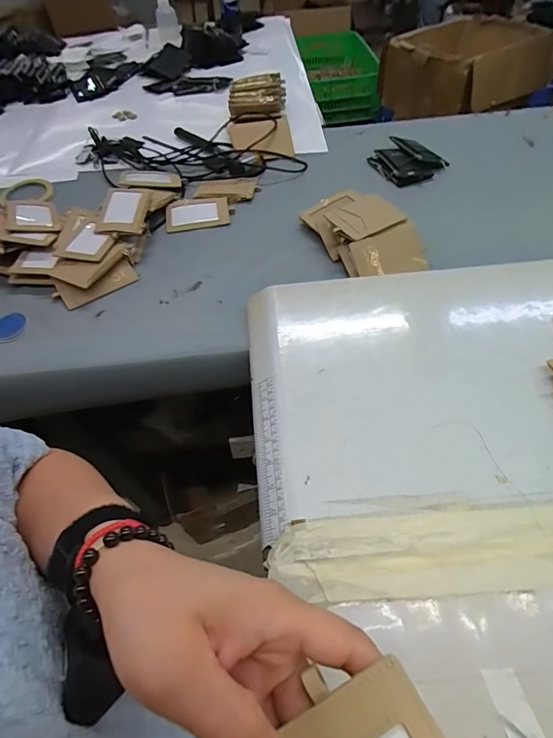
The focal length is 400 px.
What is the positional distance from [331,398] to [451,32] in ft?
5.802

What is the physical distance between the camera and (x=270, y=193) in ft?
2.439

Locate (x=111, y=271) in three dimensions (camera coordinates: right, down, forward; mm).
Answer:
(-248, -147, 599)

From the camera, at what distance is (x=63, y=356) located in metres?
0.524

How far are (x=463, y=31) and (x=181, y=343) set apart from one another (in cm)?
175.8

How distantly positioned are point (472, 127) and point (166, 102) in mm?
751

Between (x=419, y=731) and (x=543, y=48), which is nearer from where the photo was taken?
(x=419, y=731)

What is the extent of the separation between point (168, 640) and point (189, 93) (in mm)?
1214

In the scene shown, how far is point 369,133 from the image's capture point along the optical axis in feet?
2.797

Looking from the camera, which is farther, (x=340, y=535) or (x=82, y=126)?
(x=82, y=126)

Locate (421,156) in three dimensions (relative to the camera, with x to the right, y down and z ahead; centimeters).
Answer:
(27.2, -39.8, 74.6)

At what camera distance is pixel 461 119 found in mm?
853

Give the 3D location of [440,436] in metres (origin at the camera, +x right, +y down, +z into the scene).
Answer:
(0.167, 0.069, 0.407)

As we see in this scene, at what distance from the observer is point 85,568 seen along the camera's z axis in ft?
0.655

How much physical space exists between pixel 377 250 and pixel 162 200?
39.5 centimetres

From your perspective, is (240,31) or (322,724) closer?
(322,724)

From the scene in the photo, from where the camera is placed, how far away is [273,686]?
0.175 m

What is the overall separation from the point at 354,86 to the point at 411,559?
210.7 cm

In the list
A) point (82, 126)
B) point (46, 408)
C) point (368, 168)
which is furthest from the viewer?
point (82, 126)

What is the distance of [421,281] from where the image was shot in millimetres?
525

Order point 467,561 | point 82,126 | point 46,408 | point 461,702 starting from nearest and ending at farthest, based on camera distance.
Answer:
point 461,702 < point 467,561 < point 46,408 < point 82,126

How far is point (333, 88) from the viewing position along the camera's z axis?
189.2 centimetres

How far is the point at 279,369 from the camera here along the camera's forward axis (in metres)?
0.459
